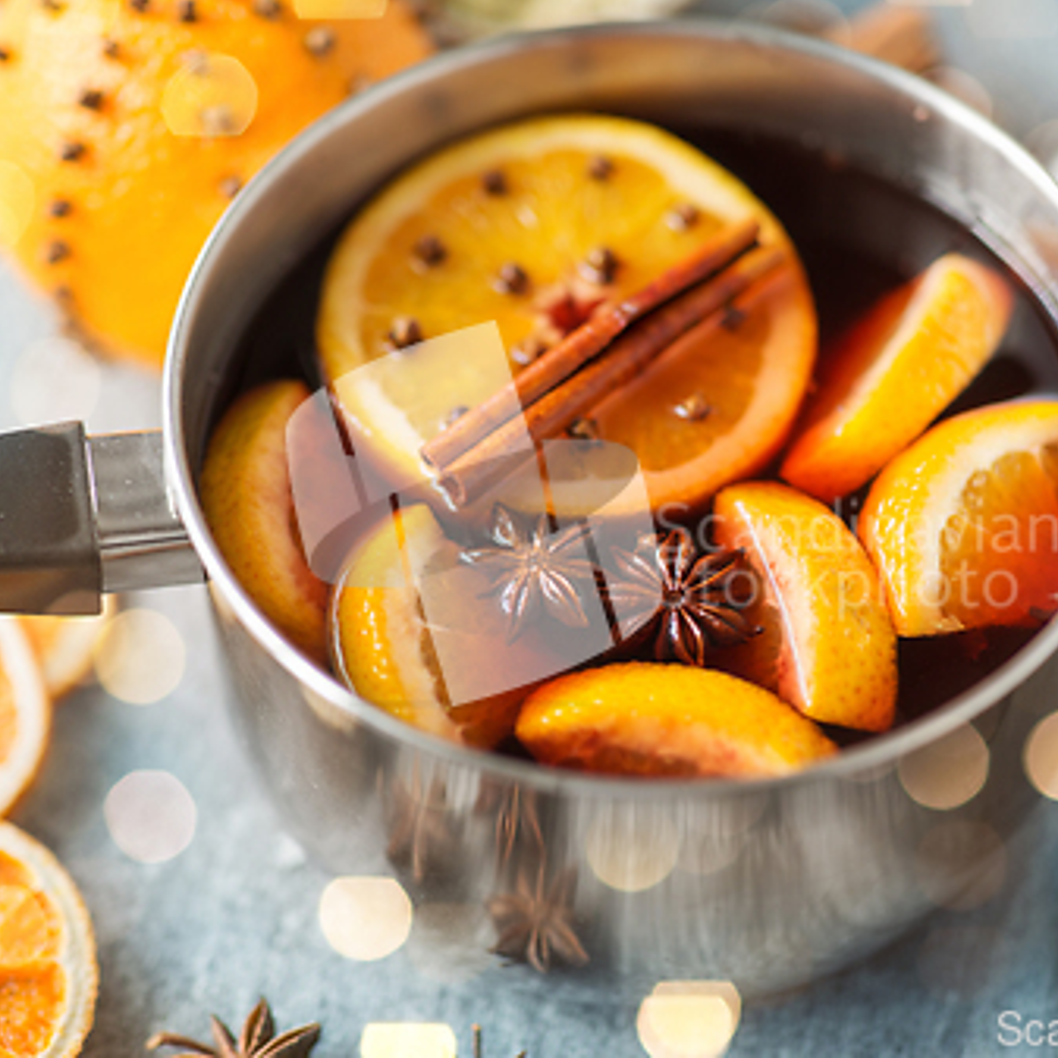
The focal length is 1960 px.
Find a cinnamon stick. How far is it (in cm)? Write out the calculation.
Position in the image: (585, 346)
Opposite edges: (425, 459), (758, 224)
Apparent size = sqrt((758 - 425)^2 + (459 - 224)^2) = 408 px
Real size: about 6.9 cm
Distance from the camera = focal length * real size / apparent size = 1960 * 6.9 / 408 = 33.1 cm
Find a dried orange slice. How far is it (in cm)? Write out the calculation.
Position in the image: (544, 280)
Opposite edges: (331, 262), (814, 343)
Apparent size = sqrt((814 - 331)^2 + (343 - 262)^2) = 490 px
Real size: about 8.7 cm
Distance from the camera = focal length * real size / apparent size = 1960 * 8.7 / 490 = 34.8 cm
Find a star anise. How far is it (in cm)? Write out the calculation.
Position in the image: (679, 594)
Opposite edges: (613, 550), (745, 642)
Apparent size = sqrt((745 - 613)^2 + (642 - 550)^2) = 161 px
Real size: about 2.6 cm
Distance from the camera = focal length * real size / apparent size = 1960 * 2.6 / 161 = 31.7 cm
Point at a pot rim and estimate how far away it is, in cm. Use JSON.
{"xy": [616, 783], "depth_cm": 26.4}
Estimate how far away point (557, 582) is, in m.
0.312
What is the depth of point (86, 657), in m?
0.367
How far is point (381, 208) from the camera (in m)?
0.349
